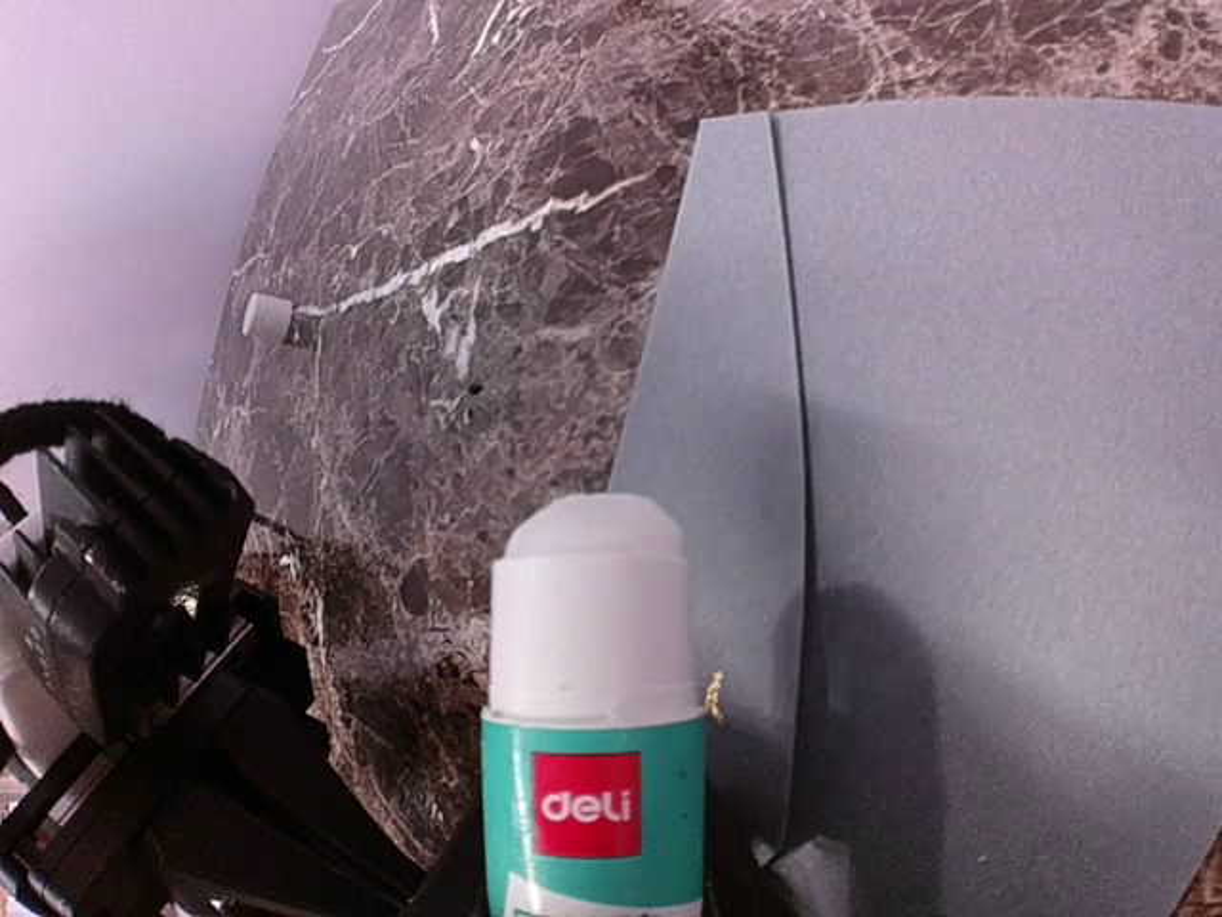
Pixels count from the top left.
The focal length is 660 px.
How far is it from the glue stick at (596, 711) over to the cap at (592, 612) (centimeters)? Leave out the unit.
0.9
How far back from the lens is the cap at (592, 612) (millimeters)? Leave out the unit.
57
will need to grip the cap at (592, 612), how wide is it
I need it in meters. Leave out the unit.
0.019
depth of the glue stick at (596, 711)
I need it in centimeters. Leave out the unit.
5.4
